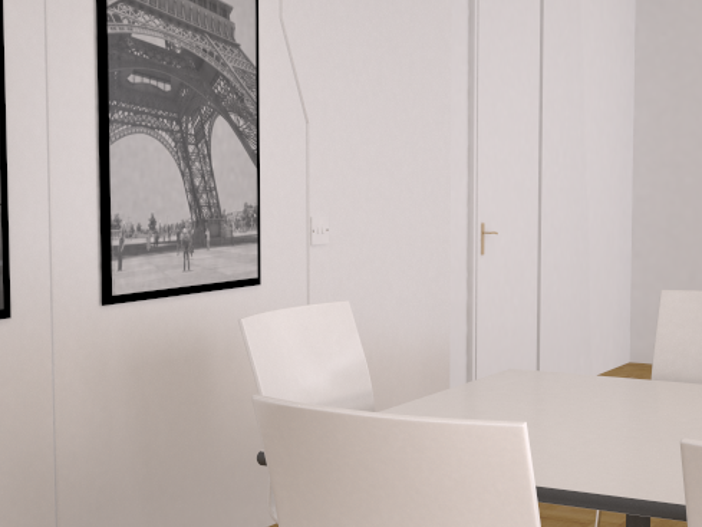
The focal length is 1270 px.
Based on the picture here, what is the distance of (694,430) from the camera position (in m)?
2.71

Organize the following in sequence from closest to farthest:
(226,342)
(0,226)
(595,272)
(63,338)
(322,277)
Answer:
(0,226), (63,338), (226,342), (322,277), (595,272)

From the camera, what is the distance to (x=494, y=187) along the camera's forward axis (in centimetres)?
644

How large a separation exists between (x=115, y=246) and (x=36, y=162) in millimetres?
377

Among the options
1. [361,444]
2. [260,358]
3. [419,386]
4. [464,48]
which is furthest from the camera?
[464,48]

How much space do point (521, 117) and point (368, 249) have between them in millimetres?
1915

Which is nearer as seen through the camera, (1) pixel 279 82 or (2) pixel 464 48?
(1) pixel 279 82

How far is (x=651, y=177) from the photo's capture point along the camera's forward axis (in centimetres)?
824

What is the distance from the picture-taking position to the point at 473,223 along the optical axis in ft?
20.5

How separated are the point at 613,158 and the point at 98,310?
486 cm

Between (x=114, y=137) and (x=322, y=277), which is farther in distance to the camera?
(x=322, y=277)

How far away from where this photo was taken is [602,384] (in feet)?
10.9

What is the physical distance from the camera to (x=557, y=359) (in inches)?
288

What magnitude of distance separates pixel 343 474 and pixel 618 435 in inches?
35.8

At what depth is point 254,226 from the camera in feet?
14.6

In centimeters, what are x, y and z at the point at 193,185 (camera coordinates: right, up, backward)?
(-50, 25, -415)

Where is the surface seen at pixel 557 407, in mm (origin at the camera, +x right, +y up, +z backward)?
(491, -342, -2994)

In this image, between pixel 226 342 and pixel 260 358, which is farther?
pixel 226 342

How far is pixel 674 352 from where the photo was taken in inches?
146

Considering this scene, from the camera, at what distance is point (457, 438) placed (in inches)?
72.0

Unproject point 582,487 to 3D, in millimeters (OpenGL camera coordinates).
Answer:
(410, -398, -2233)

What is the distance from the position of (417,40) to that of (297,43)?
900mm

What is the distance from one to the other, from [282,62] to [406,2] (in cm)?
96
